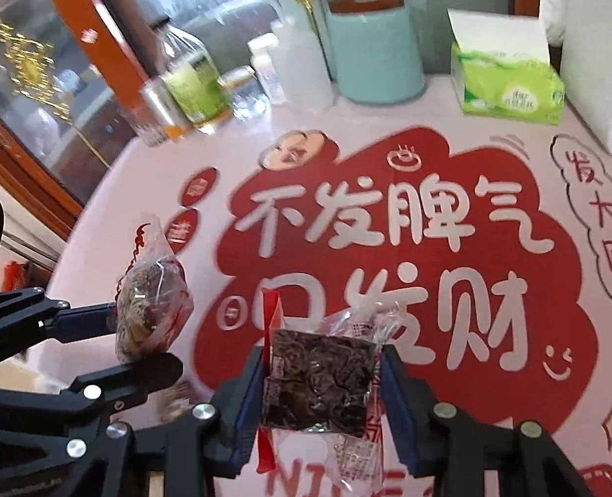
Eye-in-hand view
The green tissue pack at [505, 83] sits 23.8 centimeters from the camera.
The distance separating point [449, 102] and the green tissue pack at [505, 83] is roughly 8.2 centimeters.
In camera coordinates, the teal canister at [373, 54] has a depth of 27.9 centimeters.
